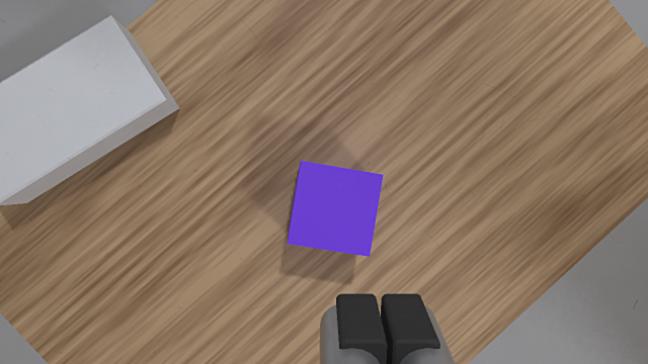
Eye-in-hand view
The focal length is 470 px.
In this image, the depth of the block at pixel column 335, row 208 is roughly twenty-four centimetres.
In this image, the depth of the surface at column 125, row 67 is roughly twenty-four centimetres.
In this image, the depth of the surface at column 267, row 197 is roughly twenty-eight centimetres.
